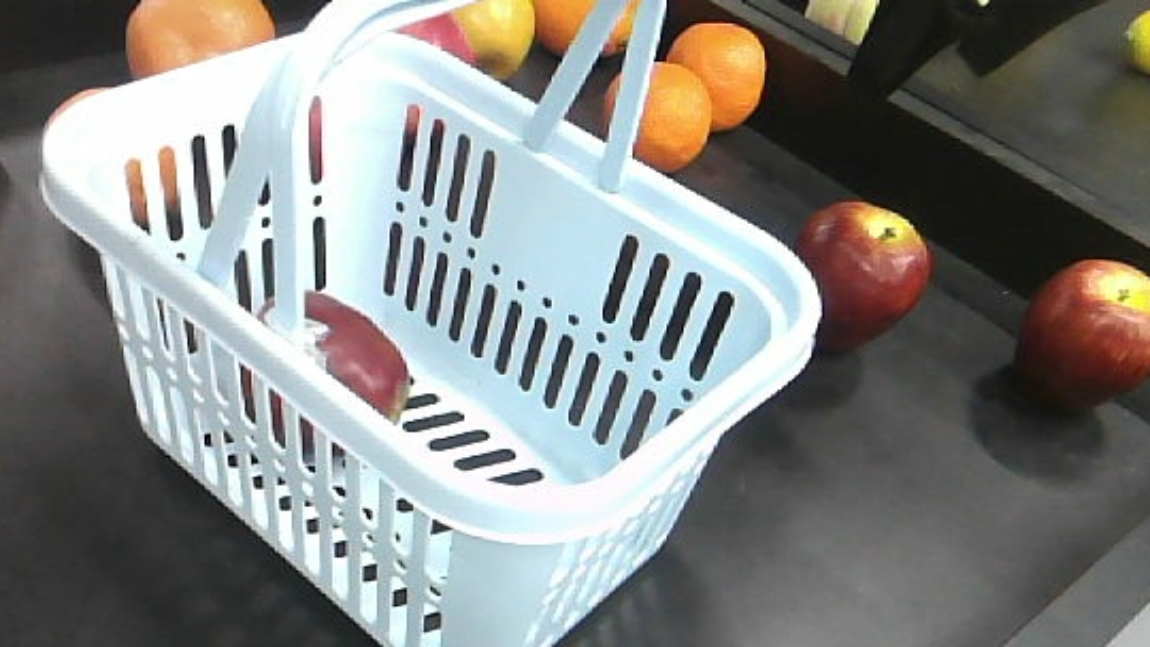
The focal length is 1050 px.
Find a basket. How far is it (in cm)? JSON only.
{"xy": [586, 318], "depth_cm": 48.3}
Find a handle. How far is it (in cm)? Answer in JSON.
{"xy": [288, 86], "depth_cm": 28.3}
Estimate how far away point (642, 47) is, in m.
0.38
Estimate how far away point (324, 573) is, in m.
0.43
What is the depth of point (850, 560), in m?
0.51
